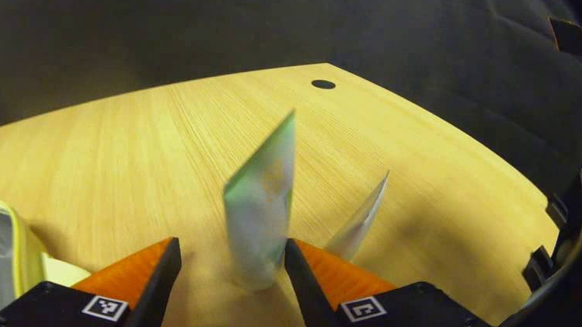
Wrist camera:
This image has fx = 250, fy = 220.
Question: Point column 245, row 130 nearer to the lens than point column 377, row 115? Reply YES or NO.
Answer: YES

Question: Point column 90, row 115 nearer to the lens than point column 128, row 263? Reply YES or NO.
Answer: NO

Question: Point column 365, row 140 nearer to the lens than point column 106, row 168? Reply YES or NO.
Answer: NO

